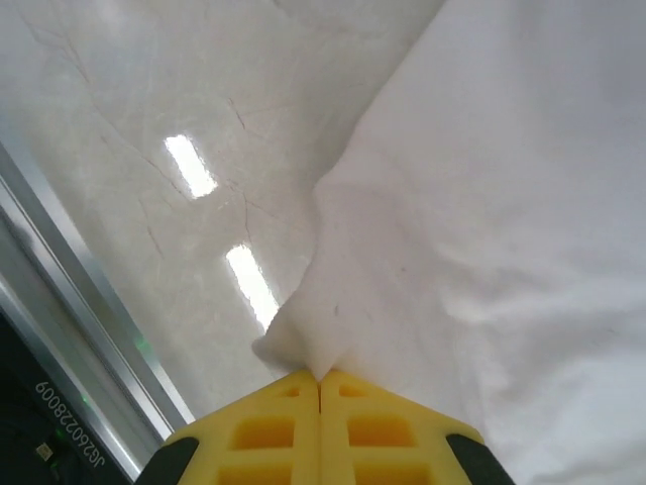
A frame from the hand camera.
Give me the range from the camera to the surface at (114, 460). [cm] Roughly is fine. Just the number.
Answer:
18
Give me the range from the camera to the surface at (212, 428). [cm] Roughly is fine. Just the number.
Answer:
7
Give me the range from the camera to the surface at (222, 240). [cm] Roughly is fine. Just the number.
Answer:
14
